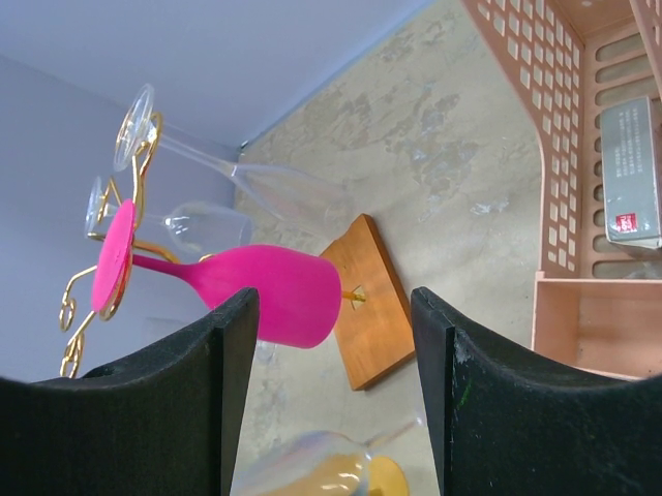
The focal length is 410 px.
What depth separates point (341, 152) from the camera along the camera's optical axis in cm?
68.0

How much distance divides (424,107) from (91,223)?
43.8 cm

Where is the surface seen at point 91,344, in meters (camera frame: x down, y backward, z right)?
(0.168, -0.741, -0.454)

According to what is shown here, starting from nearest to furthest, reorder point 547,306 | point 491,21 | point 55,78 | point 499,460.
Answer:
point 499,460 → point 491,21 → point 547,306 → point 55,78

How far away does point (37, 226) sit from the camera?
28.67 inches

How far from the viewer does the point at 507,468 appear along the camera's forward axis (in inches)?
2.77

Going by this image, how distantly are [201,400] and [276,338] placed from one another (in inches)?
9.48

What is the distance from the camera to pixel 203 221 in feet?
1.631

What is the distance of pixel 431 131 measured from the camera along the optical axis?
538 millimetres

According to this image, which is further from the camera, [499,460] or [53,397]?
[499,460]

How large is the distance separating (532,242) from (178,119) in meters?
0.819

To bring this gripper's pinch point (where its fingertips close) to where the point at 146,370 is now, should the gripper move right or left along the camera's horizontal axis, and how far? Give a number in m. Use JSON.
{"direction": "left", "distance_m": 0.035}

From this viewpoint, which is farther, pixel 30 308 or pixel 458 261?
pixel 30 308

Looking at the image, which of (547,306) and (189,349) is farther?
(547,306)

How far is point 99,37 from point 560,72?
741mm

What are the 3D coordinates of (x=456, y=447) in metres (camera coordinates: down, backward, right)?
(0.045, -0.094, 0.028)

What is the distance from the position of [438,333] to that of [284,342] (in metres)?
0.238

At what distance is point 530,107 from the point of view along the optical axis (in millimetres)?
308

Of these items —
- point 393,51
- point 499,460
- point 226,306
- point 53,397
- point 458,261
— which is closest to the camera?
point 53,397

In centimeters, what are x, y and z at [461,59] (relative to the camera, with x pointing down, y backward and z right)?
(-25.3, -52.6, 16.2)

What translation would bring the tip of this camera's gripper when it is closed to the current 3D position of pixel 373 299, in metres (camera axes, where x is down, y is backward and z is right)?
(0.043, -0.376, 0.048)

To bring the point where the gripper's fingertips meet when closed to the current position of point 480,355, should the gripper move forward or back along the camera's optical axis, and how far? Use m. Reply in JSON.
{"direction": "back", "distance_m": 0.066}

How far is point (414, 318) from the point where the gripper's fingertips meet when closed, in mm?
30

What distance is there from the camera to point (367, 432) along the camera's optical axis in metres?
0.514

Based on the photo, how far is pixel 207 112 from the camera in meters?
0.900

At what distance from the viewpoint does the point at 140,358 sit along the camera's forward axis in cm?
8.5

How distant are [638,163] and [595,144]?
0.294 ft
